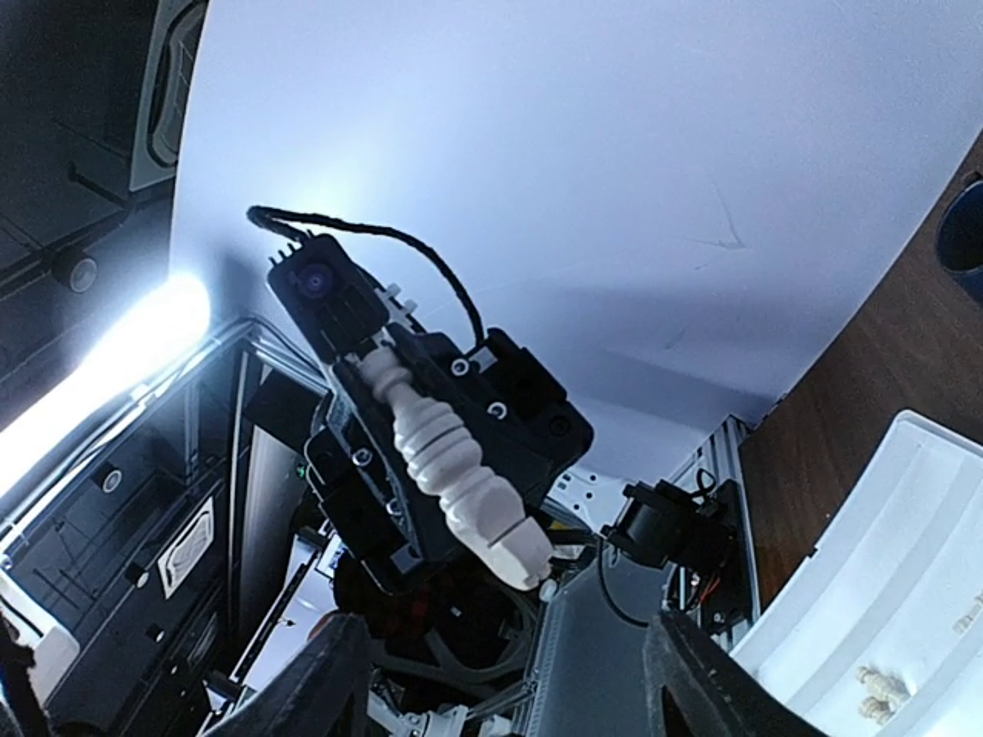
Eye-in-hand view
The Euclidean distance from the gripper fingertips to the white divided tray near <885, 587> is 13.1 inches.
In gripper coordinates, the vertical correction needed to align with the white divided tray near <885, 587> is 6.3 inches down.
